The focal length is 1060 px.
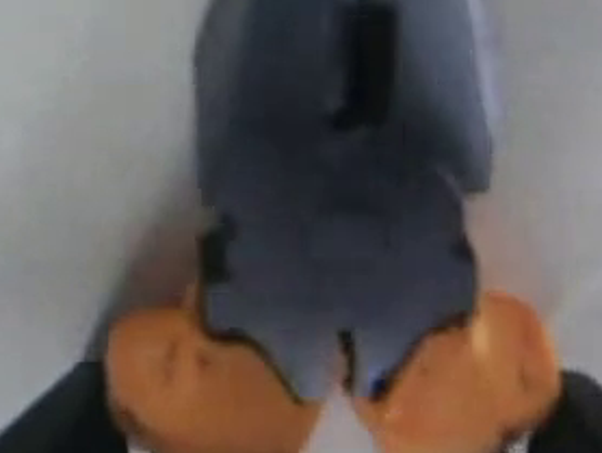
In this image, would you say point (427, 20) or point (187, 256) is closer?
point (427, 20)

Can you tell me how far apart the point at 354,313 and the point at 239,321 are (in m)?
0.011

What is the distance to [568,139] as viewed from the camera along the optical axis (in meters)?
0.105

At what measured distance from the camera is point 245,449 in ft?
0.340

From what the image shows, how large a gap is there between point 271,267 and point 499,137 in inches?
1.00

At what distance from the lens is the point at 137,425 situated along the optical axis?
0.340 ft

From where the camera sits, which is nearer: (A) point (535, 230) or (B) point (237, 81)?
(B) point (237, 81)

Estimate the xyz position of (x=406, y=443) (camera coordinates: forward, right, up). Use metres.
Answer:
(0.106, 0.010, -0.021)

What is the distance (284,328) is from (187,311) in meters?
0.011

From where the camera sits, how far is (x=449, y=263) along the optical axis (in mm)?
101

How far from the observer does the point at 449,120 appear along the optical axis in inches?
3.79

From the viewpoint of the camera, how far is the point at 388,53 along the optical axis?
92mm

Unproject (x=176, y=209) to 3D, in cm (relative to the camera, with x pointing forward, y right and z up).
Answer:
(10.9, -1.3, 0.2)

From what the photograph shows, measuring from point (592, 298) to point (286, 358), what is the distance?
0.038 meters

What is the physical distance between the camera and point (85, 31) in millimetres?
95

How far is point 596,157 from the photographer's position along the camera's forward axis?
107 millimetres

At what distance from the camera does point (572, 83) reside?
101mm

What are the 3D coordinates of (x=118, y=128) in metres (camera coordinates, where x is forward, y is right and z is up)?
(0.102, -0.018, 0.009)

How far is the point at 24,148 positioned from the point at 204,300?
0.075 ft
